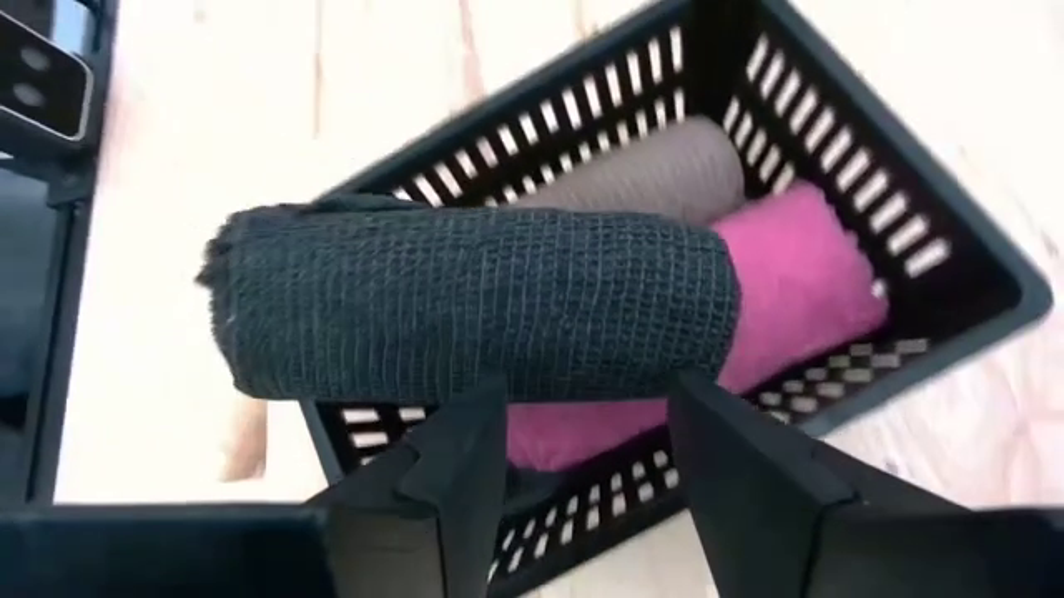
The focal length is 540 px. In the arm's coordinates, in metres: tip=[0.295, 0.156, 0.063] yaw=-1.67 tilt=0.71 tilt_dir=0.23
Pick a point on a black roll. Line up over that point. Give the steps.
Black roll: pixel (474, 303)
Spot straight below the gripper: (585, 394)
Offset right in the picture ~ -0.018 m
Offset up in the picture ~ 0.015 m
Picture right, in the arm's axes = (cos(yaw), sin(yaw)) = (cos(-1.67), sin(-1.67)) = (-0.099, -0.995)
Picture up, in the arm's axes = (-sin(yaw), cos(yaw)) = (0.995, -0.099)
Move = offset right * picture right + offset up * picture up = -0.018 * (-0.099, -0.995) + 0.015 * (0.995, -0.099) = (0.017, 0.016) m
New position = tip + move = (0.295, 0.156) + (0.017, 0.016) = (0.312, 0.172) m
Distance to move = sqrt(0.017**2 + 0.016**2) = 0.023 m
Lined up already (within 0.02 m)? 0.023 >= 0.02, so no
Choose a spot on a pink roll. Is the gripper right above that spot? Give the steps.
Pink roll: pixel (790, 291)
Spot straight below the gripper: (585, 394)
Offset right in the picture ~ 0.045 m
Offset up in the picture ~ 0.025 m
Picture right, in the arm's axes = (cos(yaw), sin(yaw)) = (cos(-1.67), sin(-1.67)) = (-0.099, -0.995)
Picture up, in the arm's axes = (-sin(yaw), cos(yaw)) = (0.995, -0.099)
Move = offset right * picture right + offset up * picture up = 0.045 * (-0.099, -0.995) + 0.025 * (0.995, -0.099) = (0.020, -0.047) m
New position = tip + move = (0.295, 0.156) + (0.020, -0.047) = (0.315, 0.109) m
Distance to move = sqrt(0.020**2 + (-0.047)**2) = 0.051 m
Lined up (within 0.02 m)? 0.051 >= 0.02, so no
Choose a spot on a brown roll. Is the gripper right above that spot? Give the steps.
Brown roll: pixel (640, 175)
Spot straight below the gripper: (585, 394)
Offset right in the picture ~ 0.013 m
Offset up in the picture ~ 0.059 m
Picture right, in the arm's axes = (cos(yaw), sin(yaw)) = (cos(-1.67), sin(-1.67)) = (-0.099, -0.995)
Picture up, in the arm's axes = (-sin(yaw), cos(yaw)) = (0.995, -0.099)
Move = offset right * picture right + offset up * picture up = 0.013 * (-0.099, -0.995) + 0.059 * (0.995, -0.099) = (0.057, -0.019) m
New position = tip + move = (0.295, 0.156) + (0.057, -0.019) = (0.352, 0.137) m
Distance to move = sqrt(0.057**2 + (-0.019)**2) = 0.060 m
Lined up (within 0.02 m)? 0.060 >= 0.02, so no
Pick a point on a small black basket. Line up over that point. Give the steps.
Small black basket: pixel (931, 216)
Spot straight below the gripper: (585, 394)
Offset right in the picture ~ 0.072 m
Offset up in the picture ~ 0.034 m
Picture right, in the arm's axes = (cos(yaw), sin(yaw)) = (cos(-1.67), sin(-1.67)) = (-0.099, -0.995)
Picture up, in the arm's axes = (-sin(yaw), cos(yaw)) = (0.995, -0.099)
Move = offset right * picture right + offset up * picture up = 0.072 * (-0.099, -0.995) + 0.034 * (0.995, -0.099) = (0.027, -0.075) m
New position = tip + move = (0.295, 0.156) + (0.027, -0.075) = (0.322, 0.081) m
Distance to move = sqrt(0.027**2 + (-0.075)**2) = 0.080 m
Lined up already (within 0.02 m)? 0.080 >= 0.02, so no
